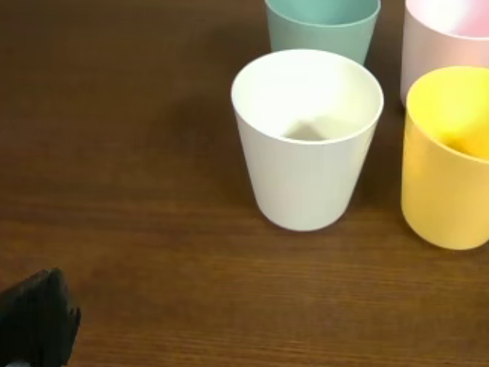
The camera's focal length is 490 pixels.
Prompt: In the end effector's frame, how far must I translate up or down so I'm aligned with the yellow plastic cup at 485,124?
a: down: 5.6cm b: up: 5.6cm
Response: a

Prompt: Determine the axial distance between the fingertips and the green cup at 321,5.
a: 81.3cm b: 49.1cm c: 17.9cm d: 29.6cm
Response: d

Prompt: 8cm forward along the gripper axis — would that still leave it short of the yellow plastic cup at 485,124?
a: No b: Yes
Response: b

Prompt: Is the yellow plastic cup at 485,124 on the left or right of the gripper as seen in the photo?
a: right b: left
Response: a

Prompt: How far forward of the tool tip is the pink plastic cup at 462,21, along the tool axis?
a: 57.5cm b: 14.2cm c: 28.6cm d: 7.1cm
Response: c

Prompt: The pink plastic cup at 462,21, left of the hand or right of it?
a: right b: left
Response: a

